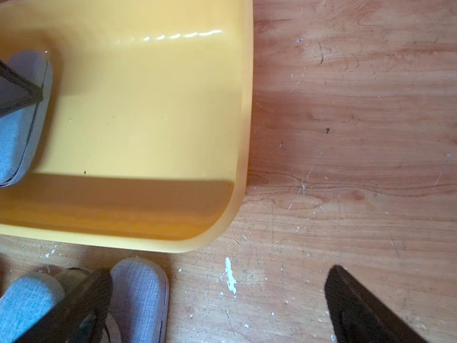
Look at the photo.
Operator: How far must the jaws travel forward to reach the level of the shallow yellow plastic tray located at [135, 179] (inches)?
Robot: around 6.1 in
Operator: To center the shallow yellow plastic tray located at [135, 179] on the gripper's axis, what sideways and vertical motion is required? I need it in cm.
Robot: left 9.9 cm / down 5.5 cm
